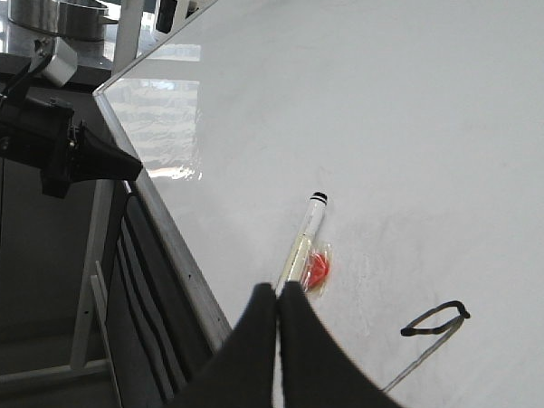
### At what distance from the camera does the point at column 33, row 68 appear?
385 millimetres

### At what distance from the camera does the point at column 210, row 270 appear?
423 millimetres

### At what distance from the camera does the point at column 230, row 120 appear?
568 millimetres

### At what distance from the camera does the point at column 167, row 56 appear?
777 millimetres

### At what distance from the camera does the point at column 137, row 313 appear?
714 millimetres

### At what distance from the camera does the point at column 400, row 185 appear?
377 millimetres

